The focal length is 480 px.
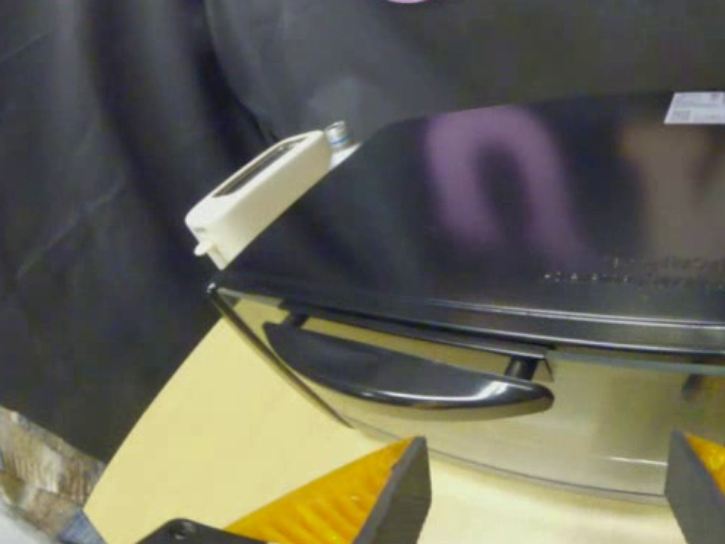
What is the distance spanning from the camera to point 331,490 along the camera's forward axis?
11.4cm

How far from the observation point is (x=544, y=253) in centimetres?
15.9

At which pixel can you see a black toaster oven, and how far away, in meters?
[600,222], 0.157 meters

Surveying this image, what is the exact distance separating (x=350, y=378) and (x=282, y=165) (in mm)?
437

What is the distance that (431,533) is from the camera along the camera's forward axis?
0.283m

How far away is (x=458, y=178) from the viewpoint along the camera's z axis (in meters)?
0.237

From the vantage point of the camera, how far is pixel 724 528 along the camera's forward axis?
6.5 centimetres

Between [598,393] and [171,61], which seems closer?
[598,393]

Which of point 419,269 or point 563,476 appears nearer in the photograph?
point 419,269

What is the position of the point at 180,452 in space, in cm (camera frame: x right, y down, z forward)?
(-22.7, 22.2, 48.0)

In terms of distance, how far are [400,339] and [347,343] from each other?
0.098 ft

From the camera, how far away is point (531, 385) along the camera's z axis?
0.450 feet

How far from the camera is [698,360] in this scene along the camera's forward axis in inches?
3.87

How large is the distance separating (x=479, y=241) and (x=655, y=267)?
0.236 feet

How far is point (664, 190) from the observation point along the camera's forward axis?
15.4 cm

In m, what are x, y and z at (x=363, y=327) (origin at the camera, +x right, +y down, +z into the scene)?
(0.000, 0.024, 0.183)

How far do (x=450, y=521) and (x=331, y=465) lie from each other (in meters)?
0.121

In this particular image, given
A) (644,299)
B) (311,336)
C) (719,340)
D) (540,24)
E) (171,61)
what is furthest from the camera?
(171,61)

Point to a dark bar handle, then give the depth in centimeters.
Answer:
(403, 377), 16.4 centimeters
